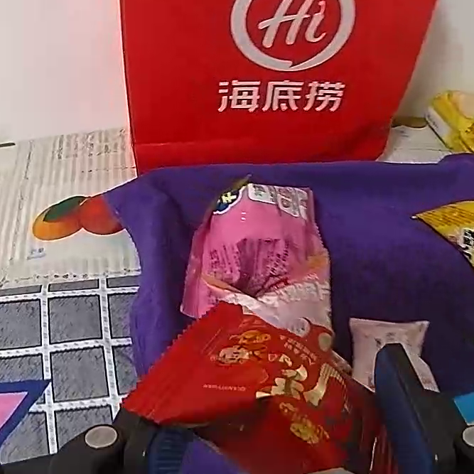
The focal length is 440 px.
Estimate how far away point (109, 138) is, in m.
0.391
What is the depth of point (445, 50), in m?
0.462
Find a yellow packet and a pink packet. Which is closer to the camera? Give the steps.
Yellow packet: at (470, 225), depth ~ 32.7 cm
Pink packet: at (261, 261), depth ~ 25.7 cm
Depths: 25.7 < 32.7
Closer to the camera: pink packet
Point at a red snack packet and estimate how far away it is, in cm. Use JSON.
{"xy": [289, 410], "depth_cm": 9.2}
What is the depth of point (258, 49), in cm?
27.7
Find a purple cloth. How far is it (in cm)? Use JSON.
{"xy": [389, 239], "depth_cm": 35.0}
